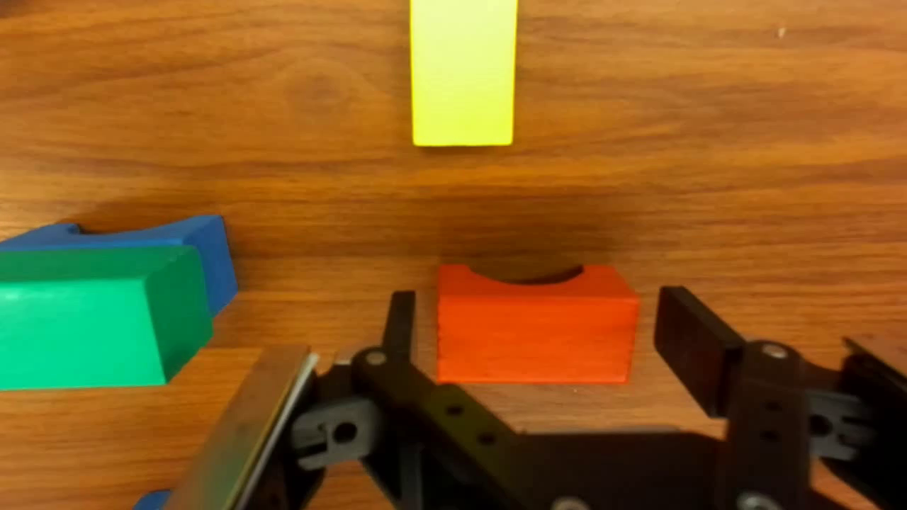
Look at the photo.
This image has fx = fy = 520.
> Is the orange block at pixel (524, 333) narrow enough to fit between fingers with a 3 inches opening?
yes
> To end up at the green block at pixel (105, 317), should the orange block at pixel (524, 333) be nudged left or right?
left
